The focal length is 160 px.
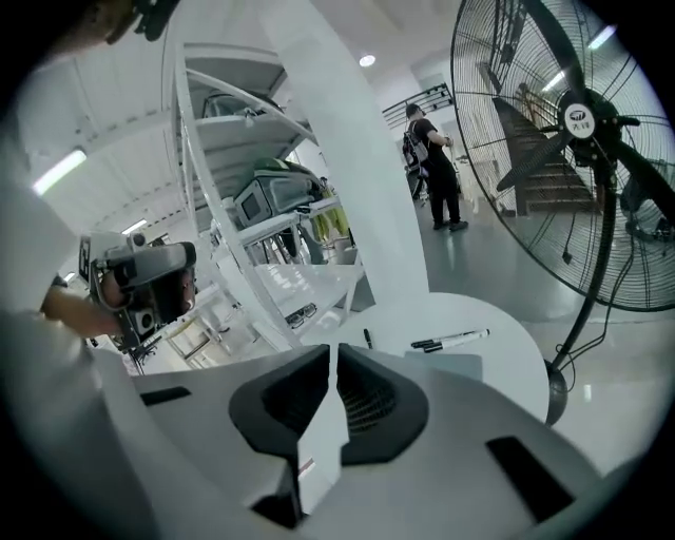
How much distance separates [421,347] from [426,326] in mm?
64

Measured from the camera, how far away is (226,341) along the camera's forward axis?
65.77 inches

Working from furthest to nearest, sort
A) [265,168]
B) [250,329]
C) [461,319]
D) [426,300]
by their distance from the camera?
[250,329] → [265,168] → [426,300] → [461,319]

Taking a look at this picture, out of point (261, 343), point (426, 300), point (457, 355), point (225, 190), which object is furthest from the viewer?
point (261, 343)

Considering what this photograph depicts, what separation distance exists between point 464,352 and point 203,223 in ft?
6.220

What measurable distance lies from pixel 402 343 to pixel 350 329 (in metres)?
0.152

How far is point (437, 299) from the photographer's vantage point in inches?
15.60

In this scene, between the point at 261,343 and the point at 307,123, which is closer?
the point at 307,123

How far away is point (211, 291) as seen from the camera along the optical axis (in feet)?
4.306

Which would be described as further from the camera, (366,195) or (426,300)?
(366,195)

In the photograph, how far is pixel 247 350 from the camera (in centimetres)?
146.4

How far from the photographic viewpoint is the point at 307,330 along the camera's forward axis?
593mm

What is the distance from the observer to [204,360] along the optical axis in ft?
4.529

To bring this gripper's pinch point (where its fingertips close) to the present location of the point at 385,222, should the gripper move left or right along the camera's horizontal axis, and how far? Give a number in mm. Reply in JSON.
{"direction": "right", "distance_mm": 188}

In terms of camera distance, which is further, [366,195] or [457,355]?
[366,195]

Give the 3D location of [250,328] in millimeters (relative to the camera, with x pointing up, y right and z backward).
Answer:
(-821, -1100, -1762)

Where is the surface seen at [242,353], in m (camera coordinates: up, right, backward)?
(-0.996, -1.053, -1.445)

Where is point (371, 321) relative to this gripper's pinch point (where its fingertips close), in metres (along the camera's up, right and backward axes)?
(-0.111, 0.102, -0.322)

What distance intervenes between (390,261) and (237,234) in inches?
22.16

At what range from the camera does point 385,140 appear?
20.80 inches

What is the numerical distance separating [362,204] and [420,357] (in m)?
0.529

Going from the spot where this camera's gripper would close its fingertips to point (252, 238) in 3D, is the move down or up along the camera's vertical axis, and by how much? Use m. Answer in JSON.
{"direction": "up", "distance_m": 0.128}

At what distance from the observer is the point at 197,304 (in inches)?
45.48

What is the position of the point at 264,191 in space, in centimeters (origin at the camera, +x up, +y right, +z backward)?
(25.1, -25.7, -49.6)

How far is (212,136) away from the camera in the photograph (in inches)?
15.52

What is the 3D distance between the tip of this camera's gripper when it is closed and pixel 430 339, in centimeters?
30.7

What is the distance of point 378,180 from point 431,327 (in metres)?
0.506
